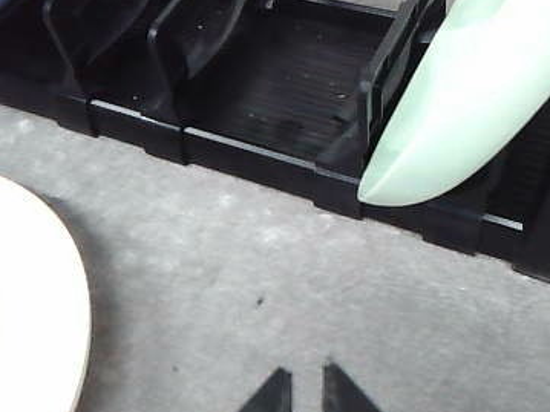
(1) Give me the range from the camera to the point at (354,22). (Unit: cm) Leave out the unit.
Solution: 36.3
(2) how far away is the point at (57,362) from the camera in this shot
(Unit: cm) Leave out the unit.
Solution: 27.5
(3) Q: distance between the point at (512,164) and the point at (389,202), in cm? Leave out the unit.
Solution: 6.3
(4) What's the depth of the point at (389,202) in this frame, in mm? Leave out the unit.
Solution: 226
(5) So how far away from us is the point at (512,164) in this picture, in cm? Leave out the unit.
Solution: 25.8
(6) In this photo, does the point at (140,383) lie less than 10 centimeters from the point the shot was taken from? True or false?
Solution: False
